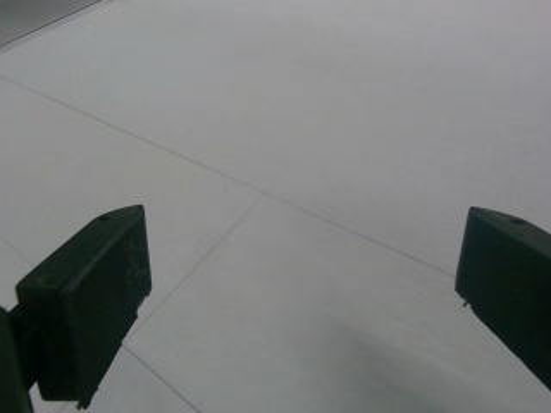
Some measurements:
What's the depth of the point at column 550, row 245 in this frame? About 0.073 meters.
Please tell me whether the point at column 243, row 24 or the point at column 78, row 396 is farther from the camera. The point at column 243, row 24.
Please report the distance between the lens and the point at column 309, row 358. About 0.132 meters.
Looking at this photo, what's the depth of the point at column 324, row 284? About 0.151 meters.
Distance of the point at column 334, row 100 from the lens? About 0.237 meters.
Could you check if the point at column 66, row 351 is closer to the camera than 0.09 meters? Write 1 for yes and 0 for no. 1
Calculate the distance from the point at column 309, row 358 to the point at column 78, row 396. About 0.083 meters.
